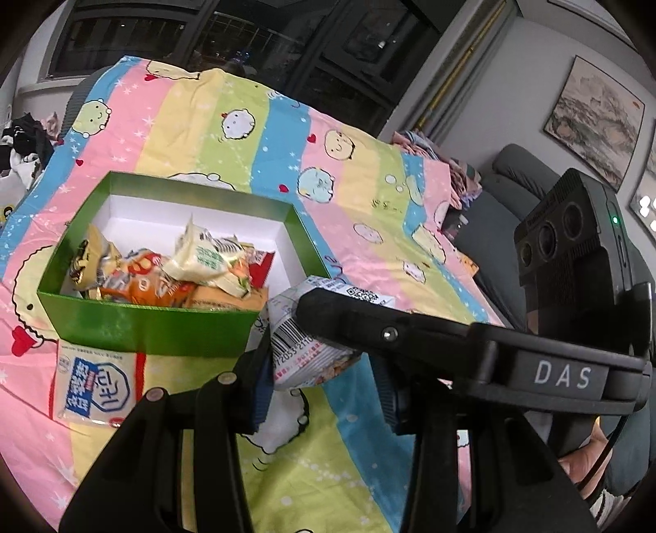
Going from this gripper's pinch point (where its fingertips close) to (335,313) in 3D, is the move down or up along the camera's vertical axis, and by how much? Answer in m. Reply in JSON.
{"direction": "up", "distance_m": 0.018}

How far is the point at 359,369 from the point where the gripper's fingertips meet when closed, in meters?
0.168

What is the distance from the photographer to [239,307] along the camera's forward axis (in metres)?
0.221

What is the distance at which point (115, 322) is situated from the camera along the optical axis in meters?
0.129

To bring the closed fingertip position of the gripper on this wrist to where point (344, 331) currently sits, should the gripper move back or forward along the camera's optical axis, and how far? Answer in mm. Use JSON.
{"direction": "back", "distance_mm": 43}

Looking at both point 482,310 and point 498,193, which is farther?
point 498,193

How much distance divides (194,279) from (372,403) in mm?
218

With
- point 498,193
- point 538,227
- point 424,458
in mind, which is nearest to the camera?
point 424,458

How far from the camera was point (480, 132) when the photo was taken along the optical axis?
1.180 m

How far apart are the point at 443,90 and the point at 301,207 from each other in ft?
4.246

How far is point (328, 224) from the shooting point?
524mm

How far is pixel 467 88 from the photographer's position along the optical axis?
109.7 centimetres

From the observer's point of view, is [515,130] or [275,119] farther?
[515,130]

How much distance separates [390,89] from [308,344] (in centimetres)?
161.7

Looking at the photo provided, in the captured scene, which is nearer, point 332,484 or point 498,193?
point 332,484

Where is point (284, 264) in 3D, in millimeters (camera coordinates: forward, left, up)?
(352, 63, 5)

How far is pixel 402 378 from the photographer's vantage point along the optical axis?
0.078 meters

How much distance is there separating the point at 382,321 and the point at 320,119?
0.661 metres

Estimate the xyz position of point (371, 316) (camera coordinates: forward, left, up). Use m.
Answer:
(0.083, -0.014, -0.016)

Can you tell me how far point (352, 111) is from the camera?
135.2cm

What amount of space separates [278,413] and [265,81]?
4.310 feet

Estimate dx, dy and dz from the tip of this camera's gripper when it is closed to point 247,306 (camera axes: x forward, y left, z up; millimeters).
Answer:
(97, 77, -2)

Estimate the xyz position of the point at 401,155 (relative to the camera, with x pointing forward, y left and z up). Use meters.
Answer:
(0.781, -0.251, 0.389)

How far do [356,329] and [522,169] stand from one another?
4.371 feet

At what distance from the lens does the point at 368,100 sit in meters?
1.295

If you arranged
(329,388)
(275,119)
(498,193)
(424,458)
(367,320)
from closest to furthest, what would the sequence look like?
1. (424,458)
2. (367,320)
3. (329,388)
4. (275,119)
5. (498,193)

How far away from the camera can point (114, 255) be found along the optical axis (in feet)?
0.559
